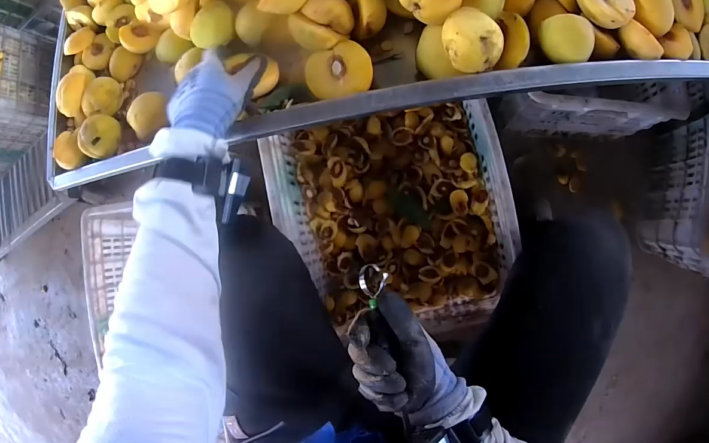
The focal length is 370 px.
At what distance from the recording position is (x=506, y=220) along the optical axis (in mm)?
491

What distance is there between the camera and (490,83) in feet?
1.048

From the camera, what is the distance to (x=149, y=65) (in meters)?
0.465

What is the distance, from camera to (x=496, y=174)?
495 mm

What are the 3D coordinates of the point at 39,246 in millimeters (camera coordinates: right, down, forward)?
(-1214, 118, 1046)

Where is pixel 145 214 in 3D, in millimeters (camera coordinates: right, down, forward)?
(-175, -5, 275)

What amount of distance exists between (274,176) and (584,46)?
0.473 meters

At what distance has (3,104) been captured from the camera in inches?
24.45

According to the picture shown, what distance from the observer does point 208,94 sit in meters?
0.311

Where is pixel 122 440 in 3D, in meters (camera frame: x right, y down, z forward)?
(-0.136, 0.143, 0.166)

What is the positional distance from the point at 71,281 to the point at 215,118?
119.8 cm

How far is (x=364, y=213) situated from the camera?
2.107ft

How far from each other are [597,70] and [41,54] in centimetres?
136.4

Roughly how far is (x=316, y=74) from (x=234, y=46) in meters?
0.146

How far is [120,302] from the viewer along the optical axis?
0.834 ft

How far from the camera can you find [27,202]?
872 mm
